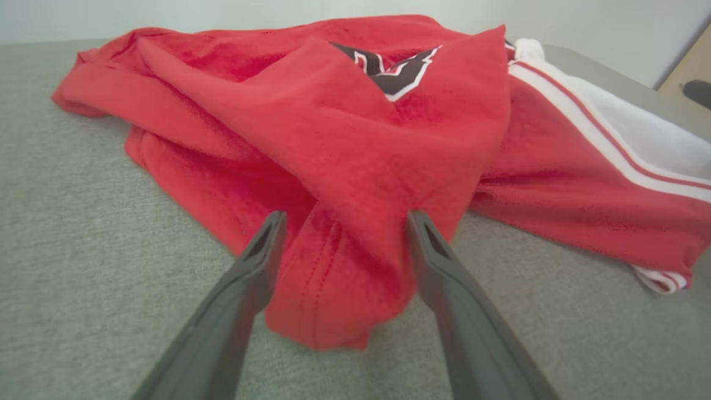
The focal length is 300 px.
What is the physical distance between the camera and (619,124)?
176 mm

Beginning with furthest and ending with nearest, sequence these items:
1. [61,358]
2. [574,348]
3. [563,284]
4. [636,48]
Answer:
[636,48] → [563,284] → [574,348] → [61,358]

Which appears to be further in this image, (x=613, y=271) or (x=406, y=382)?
(x=613, y=271)

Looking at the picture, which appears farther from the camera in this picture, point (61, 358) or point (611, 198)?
point (611, 198)

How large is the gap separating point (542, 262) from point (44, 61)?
40.0 centimetres

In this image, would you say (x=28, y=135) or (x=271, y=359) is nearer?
(x=271, y=359)

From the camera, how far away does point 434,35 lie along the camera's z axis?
0.22m

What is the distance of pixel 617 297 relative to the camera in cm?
16.2

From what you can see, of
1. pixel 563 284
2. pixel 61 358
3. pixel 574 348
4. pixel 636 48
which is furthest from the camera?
pixel 636 48

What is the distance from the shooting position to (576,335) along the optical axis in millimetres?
143

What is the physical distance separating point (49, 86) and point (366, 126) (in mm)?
244

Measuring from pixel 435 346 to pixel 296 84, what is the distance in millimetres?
137

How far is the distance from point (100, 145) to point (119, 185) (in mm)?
38

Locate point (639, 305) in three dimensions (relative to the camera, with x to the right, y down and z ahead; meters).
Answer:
(0.161, 0.059, 0.162)

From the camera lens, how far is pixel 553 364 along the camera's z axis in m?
0.13

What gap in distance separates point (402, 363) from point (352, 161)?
0.09m

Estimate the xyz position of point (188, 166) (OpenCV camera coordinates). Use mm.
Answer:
(-90, -18, 154)

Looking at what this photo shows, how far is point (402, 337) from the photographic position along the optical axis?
12.5 centimetres

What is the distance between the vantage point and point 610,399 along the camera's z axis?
0.12m

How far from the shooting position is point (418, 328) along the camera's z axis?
129 millimetres

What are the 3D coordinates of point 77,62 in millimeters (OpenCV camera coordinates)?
(-202, -101, 200)

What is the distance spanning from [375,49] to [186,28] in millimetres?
403

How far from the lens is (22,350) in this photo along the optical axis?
0.09 m
